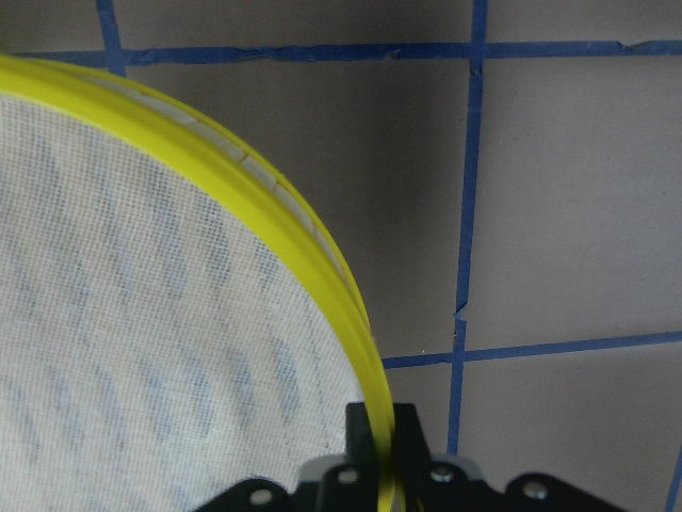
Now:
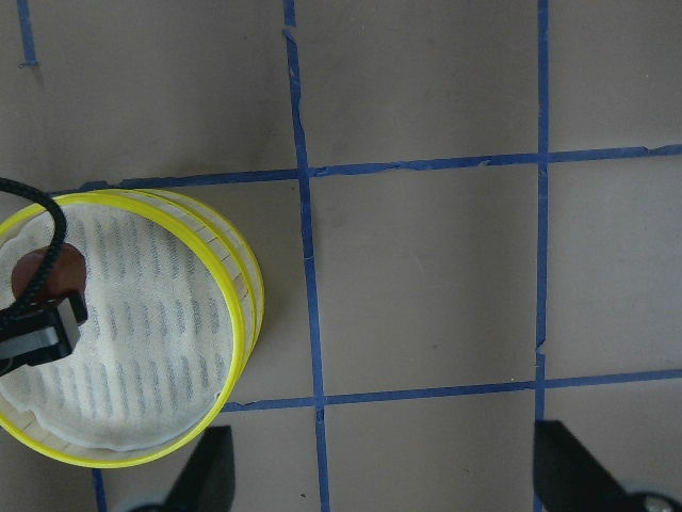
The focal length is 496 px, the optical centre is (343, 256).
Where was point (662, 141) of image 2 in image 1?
[643, 33]
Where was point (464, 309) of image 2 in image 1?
[361, 264]
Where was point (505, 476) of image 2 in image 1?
hidden
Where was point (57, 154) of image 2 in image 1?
out of view
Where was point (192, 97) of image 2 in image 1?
out of view
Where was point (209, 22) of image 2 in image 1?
out of view
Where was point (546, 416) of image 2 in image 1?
[464, 395]
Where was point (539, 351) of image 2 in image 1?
[459, 316]
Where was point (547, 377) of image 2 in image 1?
[467, 347]
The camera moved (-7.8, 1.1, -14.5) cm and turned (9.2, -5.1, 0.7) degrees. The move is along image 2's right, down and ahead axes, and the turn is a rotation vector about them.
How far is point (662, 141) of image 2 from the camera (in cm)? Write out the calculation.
Same point in image 1: (643, 33)
Lens distortion: small
With the camera's turn undone = (643, 33) rotated by (-9.2, 5.1, -0.7) degrees = (684, 109)
Shift in y = 109 - 141 = -32 px
Pixels from centre = 109 - 256 = -147 px
Depth = (focal length × move down - pixels from centre × move ahead) / shift = (496 × 1.1 - (-147) × (-14.5)) / (-32) = (545.6 - 2131.5) / (-32) = -1585.9 / (-32) = 49.6 cm
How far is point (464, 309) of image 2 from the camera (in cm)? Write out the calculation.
Same point in image 1: (361, 264)
Lens distortion: small
With the camera's turn undone = (361, 264) rotated by (-9.2, 5.1, -0.7) degrees = (407, 344)
Shift in x = 407 - 464 = -57 px
Pixels from centre = 407 - 343 = 64 px
Depth = (focal length × move right - pixels from centre × move ahead) / shift = (496 × (-7.8) - 64 × (-14.5)) / (-57) = (-3868.8 - (-928)) / (-57) = -2940.8 / (-57) = 51.6 cm
